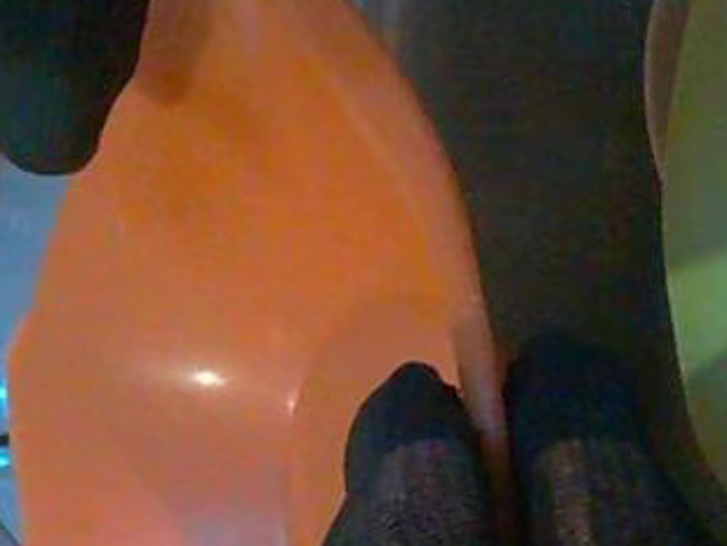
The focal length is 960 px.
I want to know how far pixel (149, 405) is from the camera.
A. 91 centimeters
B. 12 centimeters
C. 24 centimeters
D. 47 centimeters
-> C.
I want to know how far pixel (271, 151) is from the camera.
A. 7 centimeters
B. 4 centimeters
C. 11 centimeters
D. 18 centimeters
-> D.
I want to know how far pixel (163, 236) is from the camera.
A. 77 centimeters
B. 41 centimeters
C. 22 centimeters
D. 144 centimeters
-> C.
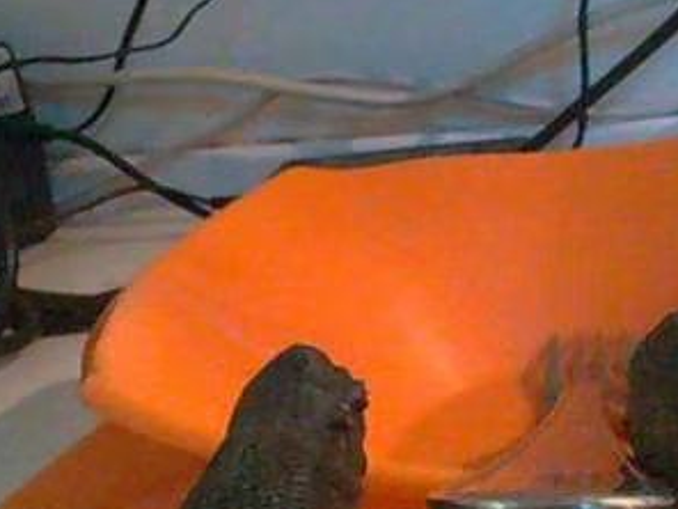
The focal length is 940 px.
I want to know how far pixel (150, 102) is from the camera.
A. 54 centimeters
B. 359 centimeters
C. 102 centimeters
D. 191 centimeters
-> A.
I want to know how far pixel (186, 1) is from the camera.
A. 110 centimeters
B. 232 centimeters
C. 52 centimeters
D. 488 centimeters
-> C.
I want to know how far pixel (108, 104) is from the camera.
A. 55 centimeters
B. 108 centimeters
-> A.
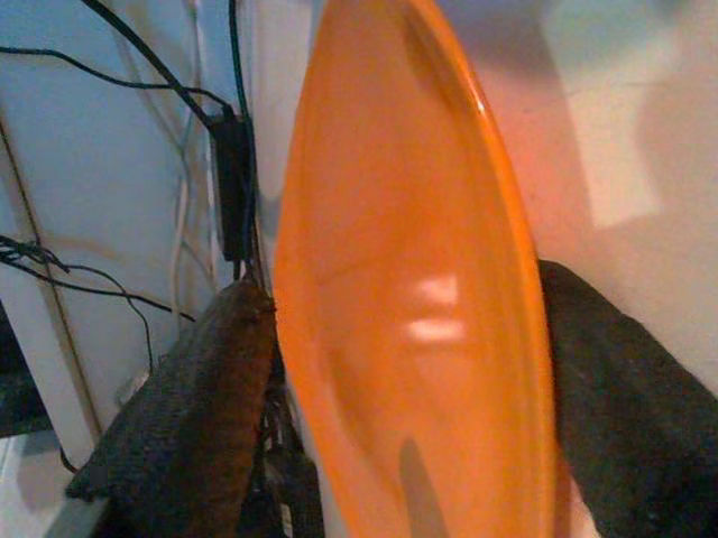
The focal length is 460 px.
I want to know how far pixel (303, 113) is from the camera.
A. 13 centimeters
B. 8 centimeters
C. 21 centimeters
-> C.
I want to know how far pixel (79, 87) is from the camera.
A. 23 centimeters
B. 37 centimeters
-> B.
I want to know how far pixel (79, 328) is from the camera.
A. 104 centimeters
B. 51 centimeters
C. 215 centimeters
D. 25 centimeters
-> B.
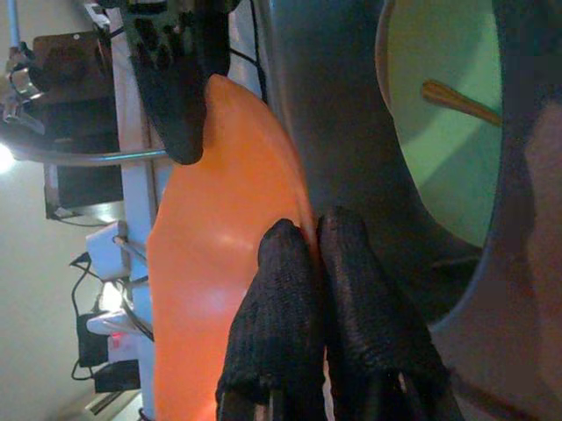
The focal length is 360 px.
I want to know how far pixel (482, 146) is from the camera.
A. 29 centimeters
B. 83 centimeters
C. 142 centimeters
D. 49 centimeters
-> A.
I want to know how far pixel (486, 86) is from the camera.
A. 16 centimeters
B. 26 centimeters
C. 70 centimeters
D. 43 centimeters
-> B.
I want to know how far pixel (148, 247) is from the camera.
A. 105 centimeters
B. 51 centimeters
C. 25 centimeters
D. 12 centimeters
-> C.
